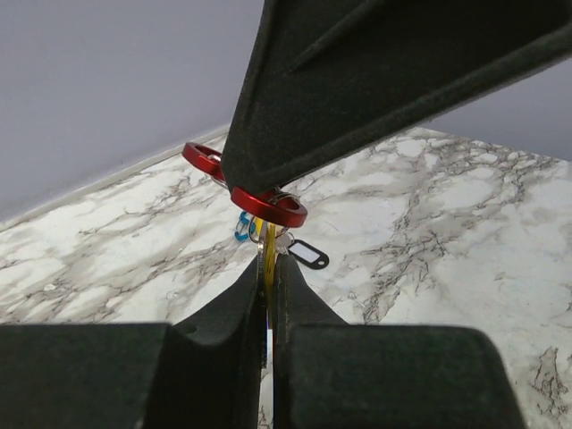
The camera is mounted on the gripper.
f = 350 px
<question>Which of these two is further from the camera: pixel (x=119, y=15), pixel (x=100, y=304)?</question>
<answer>Pixel (x=119, y=15)</answer>
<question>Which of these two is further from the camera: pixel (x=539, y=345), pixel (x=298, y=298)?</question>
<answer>Pixel (x=539, y=345)</answer>
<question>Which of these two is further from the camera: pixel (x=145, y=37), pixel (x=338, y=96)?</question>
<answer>Pixel (x=145, y=37)</answer>
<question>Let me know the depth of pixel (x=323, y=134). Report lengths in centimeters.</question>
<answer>Roughly 7.9 cm</answer>
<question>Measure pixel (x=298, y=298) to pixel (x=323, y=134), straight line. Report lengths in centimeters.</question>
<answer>Roughly 4.3 cm</answer>
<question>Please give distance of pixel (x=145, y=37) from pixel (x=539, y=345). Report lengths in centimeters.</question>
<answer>Roughly 55.1 cm</answer>
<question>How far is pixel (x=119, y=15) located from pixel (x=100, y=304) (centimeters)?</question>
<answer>Roughly 36.5 cm</answer>
